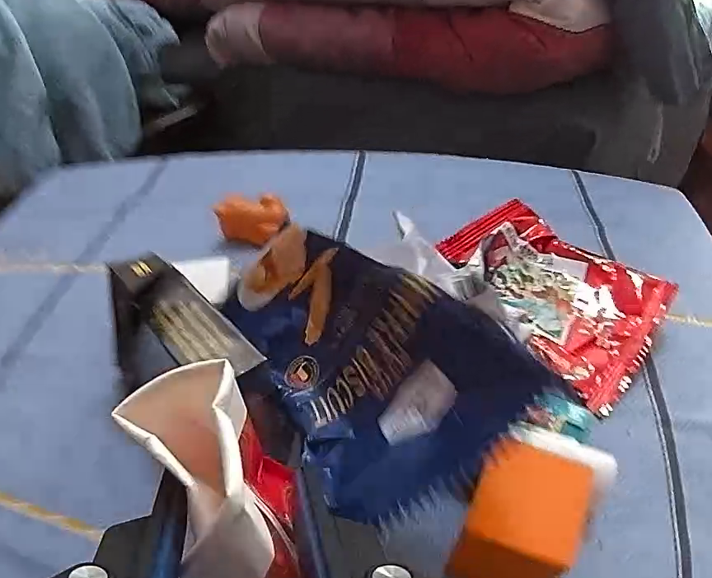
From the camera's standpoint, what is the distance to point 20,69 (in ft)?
1.51

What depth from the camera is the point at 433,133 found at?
20.57 inches

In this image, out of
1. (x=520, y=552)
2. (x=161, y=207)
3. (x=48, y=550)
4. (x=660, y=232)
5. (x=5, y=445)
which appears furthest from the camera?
(x=161, y=207)

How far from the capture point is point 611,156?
0.43 meters

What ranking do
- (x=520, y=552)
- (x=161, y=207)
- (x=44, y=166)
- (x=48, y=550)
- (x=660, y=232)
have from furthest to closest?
(x=44, y=166) > (x=161, y=207) > (x=660, y=232) > (x=48, y=550) > (x=520, y=552)

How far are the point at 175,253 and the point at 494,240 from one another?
18.4 cm

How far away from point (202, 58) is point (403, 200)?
1.813 ft

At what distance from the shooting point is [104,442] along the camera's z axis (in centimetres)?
18.7

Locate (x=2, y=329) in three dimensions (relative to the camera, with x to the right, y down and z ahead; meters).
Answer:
(-0.208, 0.020, 0.247)

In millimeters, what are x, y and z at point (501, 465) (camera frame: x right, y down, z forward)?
(45, 50, 139)

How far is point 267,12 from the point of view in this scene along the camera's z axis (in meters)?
0.59

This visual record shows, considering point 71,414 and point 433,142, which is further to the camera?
point 433,142

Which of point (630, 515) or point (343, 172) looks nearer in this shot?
point (630, 515)

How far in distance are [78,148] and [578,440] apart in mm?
614

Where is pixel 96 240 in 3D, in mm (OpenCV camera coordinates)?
(-176, -38, 314)

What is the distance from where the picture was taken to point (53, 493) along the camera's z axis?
165 millimetres

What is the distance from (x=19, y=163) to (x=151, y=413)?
1.733 feet

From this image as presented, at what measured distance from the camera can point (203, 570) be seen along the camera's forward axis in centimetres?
8.4

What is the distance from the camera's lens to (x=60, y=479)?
17.1cm

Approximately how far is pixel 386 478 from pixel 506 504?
0.04m

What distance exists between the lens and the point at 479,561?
130 millimetres

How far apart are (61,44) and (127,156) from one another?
183 mm
